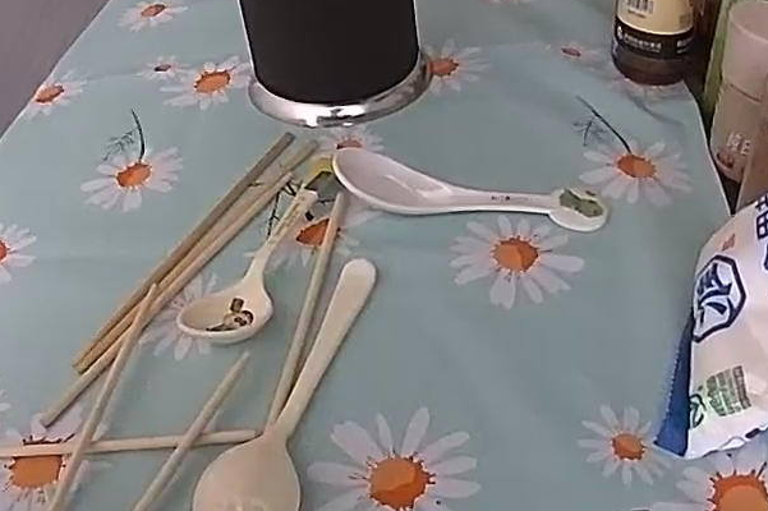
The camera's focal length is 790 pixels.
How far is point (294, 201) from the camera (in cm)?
40.9
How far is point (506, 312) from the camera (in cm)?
34.3
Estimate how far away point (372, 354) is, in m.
0.34
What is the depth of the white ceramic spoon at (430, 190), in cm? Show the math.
Real size ≈ 13.9 cm
Opposite edges: (334, 173), (605, 222)
Size in the image = √((605 - 334)² + (222 - 173)²) = 275 px
Distance from the camera = focal length · real size / size in the image = 790 · 13.9 / 275 = 39.9 cm
